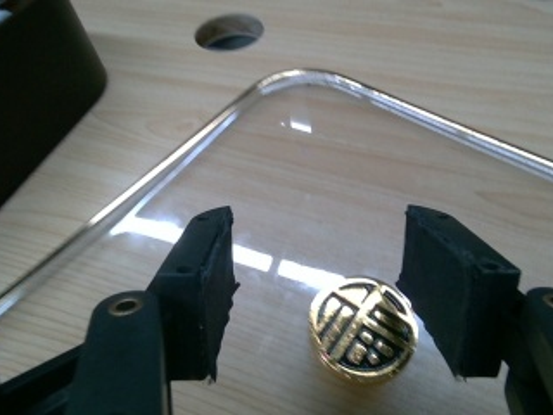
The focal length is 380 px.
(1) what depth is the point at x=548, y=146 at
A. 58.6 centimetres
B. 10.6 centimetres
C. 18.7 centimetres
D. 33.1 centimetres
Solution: C
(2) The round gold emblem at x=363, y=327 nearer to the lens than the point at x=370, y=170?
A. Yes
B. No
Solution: A
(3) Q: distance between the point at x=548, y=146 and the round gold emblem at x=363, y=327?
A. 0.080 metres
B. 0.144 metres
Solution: B
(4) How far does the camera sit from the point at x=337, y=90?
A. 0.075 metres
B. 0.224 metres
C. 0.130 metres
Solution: B
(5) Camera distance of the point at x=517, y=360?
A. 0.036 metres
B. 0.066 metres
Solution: B
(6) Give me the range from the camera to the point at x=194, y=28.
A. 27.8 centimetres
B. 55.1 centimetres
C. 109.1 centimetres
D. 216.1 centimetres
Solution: A
